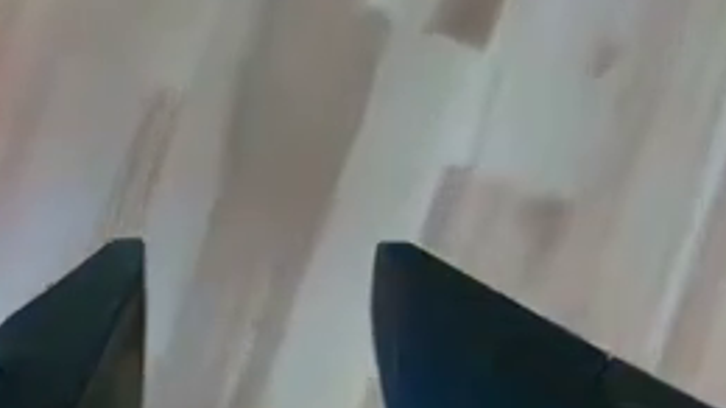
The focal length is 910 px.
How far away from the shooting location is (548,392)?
0.243 feet

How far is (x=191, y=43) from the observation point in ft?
0.972

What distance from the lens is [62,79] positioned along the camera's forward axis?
29.0cm

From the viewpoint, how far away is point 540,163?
0.321 m

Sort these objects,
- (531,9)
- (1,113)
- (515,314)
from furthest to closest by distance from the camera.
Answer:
1. (531,9)
2. (1,113)
3. (515,314)

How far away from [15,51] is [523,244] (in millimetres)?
184

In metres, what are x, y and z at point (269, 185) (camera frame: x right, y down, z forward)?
(-0.032, -0.006, 0.306)

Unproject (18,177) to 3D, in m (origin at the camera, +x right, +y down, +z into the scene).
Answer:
(-0.116, -0.008, 0.291)

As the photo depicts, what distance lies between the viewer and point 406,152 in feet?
1.027

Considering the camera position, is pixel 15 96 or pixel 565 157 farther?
pixel 565 157

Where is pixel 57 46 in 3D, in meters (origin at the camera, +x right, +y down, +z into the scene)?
(-0.102, -0.053, 0.288)

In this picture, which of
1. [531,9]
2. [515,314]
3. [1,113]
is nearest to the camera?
[515,314]

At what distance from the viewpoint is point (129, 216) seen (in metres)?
0.299

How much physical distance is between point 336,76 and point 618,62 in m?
0.095

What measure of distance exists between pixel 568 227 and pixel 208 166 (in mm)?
124

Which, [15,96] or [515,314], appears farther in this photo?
[15,96]

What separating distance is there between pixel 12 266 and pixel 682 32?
9.44 inches

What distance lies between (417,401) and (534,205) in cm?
23.4

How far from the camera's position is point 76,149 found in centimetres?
29.3

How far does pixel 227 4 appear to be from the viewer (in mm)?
297

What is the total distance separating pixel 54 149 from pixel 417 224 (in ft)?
0.411

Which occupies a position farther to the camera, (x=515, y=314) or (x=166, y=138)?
(x=166, y=138)

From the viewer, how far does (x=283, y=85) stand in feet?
0.995
